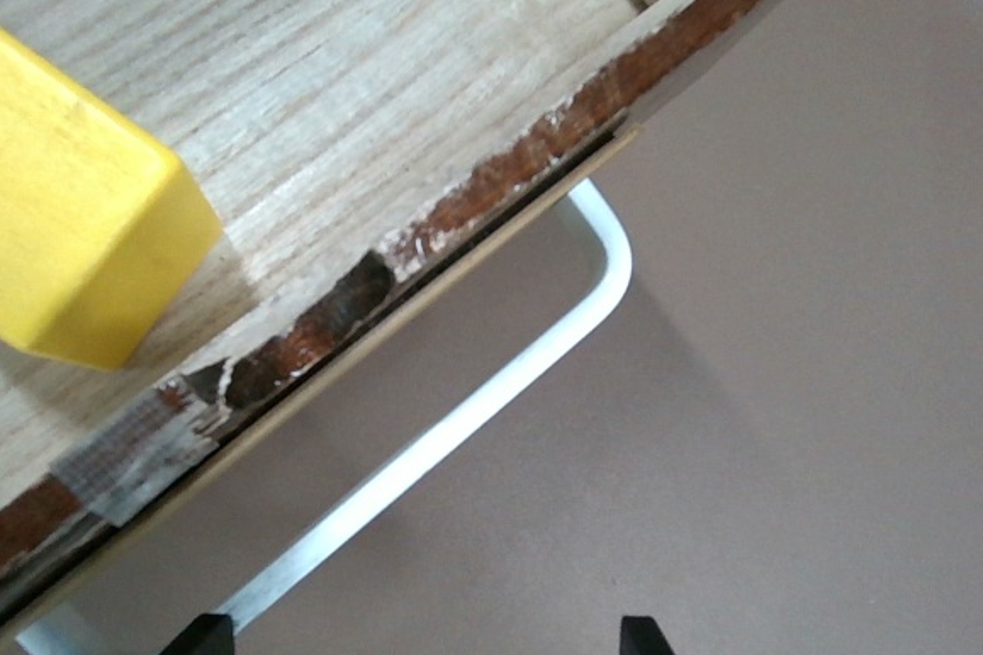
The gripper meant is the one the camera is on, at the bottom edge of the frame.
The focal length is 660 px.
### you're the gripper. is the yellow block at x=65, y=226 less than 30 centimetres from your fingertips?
Yes

